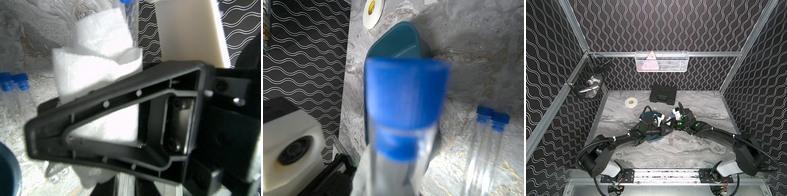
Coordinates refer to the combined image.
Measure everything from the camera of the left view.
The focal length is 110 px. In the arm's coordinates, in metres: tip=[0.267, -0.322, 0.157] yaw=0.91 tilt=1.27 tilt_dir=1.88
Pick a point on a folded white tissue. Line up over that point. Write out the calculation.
Folded white tissue: at (98, 68)
Where the gripper would land: (39, 152)
Offset right in the picture ≈ -0.060 m (as if seen from straight overhead; perspective puts the point's pixel right of the landing spot)
Offset up in the picture ≈ 0.042 m
Picture right, in the arm's axes = (cos(yaw), sin(yaw)) = (cos(0.91), sin(0.91)) = (0.614, 0.790)
Picture up, in the arm's axes = (-sin(yaw), cos(yaw)) = (-0.790, 0.614)
Move = offset right × picture right + offset up × picture up = -0.060 × (0.614, 0.790) + 0.042 × (-0.790, 0.614) = (-0.070, -0.022) m
New position = tip + move = (0.267, -0.322) + (-0.070, -0.022) = (0.197, -0.344) m
Distance to move = √((-0.070)² + (-0.022)²) = 0.073 m
Lined up already (within 0.02 m)? 0.073 ≥ 0.02, so no
